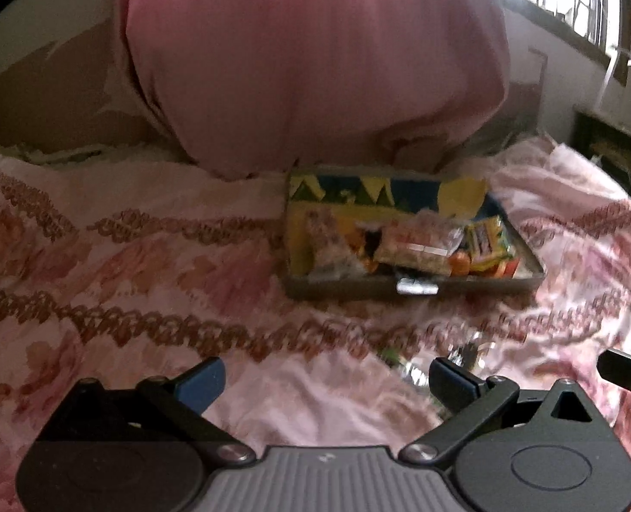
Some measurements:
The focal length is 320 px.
i need the depth for point [250, 160]
Answer:
roughly 63.9 centimeters
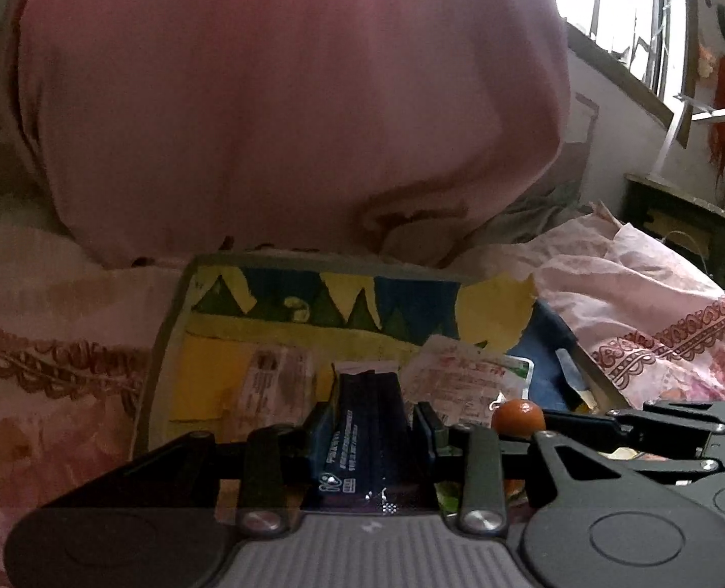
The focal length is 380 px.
i need the depth for point [368, 211]
Answer:
roughly 59.1 centimeters
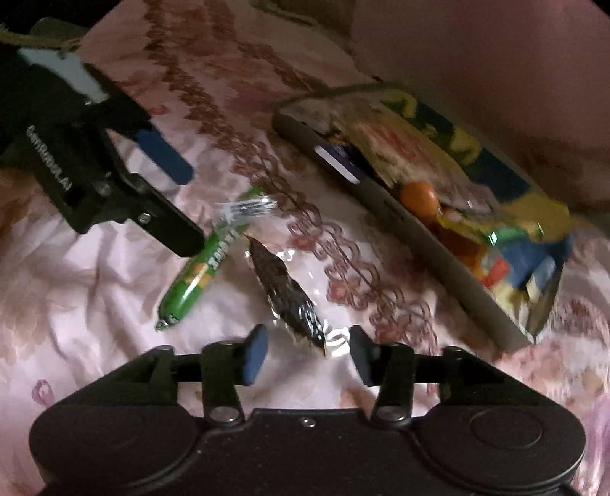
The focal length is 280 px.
i need the depth for point [432, 227]
Answer:
roughly 22.0 centimeters
